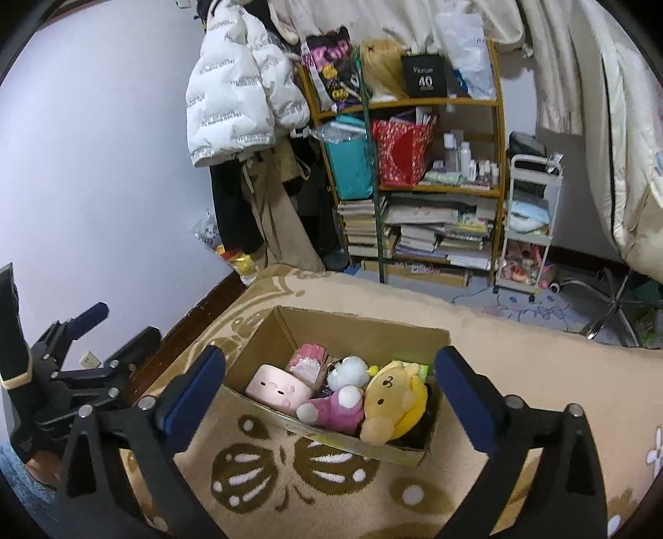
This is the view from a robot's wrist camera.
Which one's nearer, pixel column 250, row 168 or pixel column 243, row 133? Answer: Pixel column 243, row 133
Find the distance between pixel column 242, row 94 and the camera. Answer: 62 centimetres
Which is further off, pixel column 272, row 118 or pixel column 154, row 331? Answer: Pixel column 272, row 118
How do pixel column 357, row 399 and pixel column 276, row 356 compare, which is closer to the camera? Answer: Pixel column 357, row 399
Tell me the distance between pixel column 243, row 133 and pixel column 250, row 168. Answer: 27 centimetres
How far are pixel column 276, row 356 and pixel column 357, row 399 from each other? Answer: 20 centimetres
